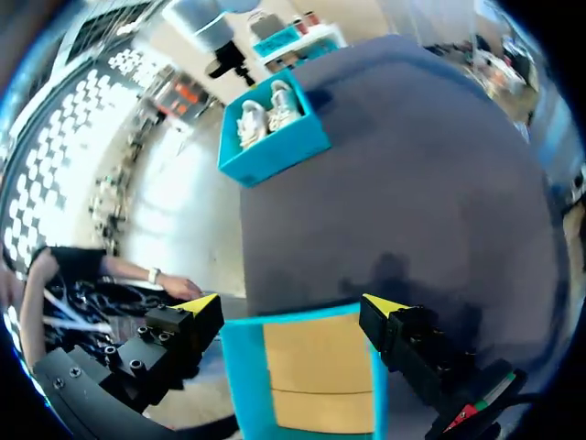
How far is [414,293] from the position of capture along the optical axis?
1.026ft

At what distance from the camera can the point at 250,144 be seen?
57.0 centimetres

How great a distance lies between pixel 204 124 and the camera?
311.4 cm

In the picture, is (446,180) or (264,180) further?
(264,180)

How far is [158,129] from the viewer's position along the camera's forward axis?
5.09 meters

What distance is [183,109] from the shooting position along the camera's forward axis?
10.329 feet

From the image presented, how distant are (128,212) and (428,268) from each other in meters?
6.76

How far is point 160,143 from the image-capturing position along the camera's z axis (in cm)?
457.0

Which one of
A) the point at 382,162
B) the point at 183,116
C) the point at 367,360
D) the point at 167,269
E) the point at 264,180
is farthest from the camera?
the point at 183,116

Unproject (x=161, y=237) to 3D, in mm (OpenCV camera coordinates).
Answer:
(-2068, 209, 2585)

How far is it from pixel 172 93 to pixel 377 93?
4.10 meters

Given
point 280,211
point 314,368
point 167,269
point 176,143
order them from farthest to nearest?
point 176,143 > point 167,269 > point 280,211 > point 314,368

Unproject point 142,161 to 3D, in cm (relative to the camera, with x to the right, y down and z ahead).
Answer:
(-536.5, -226.6, 517.5)

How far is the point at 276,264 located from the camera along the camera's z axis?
1.613 feet

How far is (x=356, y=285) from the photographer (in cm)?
37.9

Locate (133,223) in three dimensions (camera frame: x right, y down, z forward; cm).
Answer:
(-419.7, -4.0, 387.7)

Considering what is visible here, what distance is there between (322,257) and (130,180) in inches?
323.59

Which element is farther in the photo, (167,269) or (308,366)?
(167,269)

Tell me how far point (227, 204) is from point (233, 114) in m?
1.33

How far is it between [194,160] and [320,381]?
3218 mm

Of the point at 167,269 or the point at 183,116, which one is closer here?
the point at 167,269

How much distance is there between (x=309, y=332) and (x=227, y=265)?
1.43 meters

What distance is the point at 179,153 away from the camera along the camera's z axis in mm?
3294
